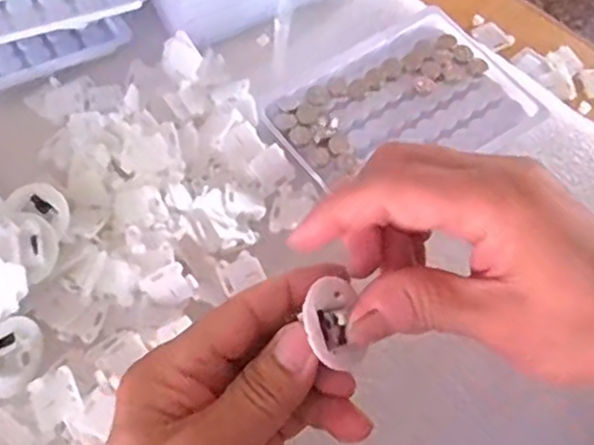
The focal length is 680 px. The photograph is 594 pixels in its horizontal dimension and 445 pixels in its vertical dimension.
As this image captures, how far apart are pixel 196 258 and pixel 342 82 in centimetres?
12.8

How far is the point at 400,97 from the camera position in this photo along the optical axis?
0.367 meters

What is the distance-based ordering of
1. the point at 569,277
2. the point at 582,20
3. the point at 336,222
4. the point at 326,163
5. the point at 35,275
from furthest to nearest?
the point at 582,20 > the point at 326,163 > the point at 35,275 > the point at 336,222 > the point at 569,277

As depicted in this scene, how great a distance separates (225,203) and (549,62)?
21.2 cm

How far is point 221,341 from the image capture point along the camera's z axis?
23.7 cm

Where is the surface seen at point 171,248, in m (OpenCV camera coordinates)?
(-0.057, 0.012, 0.307)

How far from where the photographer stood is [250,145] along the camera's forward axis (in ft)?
1.121

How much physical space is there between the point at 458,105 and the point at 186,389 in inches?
8.68

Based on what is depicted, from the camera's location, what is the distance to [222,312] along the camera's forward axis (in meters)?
0.240

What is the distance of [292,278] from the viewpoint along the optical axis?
0.837 ft

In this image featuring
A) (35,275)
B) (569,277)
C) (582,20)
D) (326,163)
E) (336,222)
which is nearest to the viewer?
(569,277)

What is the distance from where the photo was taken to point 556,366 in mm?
218

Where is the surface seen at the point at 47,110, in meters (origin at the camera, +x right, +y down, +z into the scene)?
(-0.130, -0.058, 0.357)

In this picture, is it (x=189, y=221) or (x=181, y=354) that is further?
(x=189, y=221)

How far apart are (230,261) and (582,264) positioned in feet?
0.527

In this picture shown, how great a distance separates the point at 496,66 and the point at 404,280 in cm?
19.2

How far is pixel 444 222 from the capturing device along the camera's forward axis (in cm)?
21.8

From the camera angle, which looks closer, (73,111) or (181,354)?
(181,354)

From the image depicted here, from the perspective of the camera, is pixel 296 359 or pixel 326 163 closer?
pixel 296 359

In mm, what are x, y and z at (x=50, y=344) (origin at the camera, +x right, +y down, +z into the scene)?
(-107, 53, 297)

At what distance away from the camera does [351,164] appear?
33.8 centimetres

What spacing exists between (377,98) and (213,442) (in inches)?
8.39

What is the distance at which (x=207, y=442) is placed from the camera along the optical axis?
0.217m
